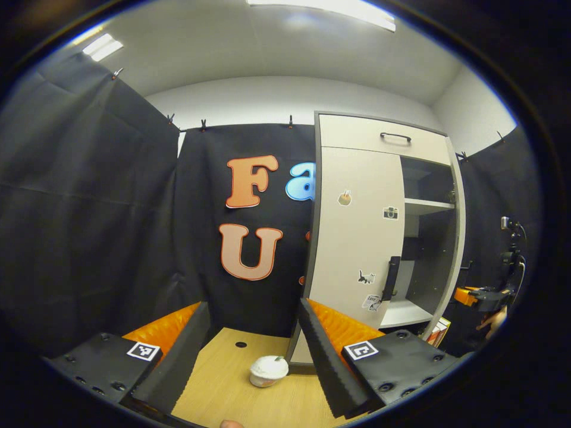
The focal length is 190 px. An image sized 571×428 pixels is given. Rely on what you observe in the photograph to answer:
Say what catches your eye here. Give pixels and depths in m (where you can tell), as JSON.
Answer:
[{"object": "wall cloth", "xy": [74, 214]}, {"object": "table", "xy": [229, 380]}, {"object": "little lidded cup", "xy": [268, 369]}, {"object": "shoe cabinet", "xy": [355, 237], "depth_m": 0.496}]

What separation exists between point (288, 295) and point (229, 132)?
1.141 metres

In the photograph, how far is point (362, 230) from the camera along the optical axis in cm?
49.6

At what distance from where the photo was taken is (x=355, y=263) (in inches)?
19.10

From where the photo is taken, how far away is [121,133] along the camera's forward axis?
0.484 meters

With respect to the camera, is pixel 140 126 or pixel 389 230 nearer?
pixel 389 230

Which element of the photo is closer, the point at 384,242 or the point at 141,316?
the point at 384,242

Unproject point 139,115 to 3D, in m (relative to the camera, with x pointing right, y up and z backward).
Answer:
(-0.642, 0.539, -0.570)

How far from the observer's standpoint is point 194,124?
1.066 metres

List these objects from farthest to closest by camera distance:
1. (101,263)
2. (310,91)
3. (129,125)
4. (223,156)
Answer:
(310,91)
(223,156)
(129,125)
(101,263)

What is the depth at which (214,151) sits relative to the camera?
3.354ft

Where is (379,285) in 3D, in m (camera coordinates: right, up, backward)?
(0.280, -0.224, -0.466)

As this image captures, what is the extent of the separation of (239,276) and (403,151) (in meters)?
0.972

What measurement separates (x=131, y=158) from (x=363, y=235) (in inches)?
35.99

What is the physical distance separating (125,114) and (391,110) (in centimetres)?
222.2

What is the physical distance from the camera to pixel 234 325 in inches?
36.07

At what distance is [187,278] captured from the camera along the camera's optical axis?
87.7cm

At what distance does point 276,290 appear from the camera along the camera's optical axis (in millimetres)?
931
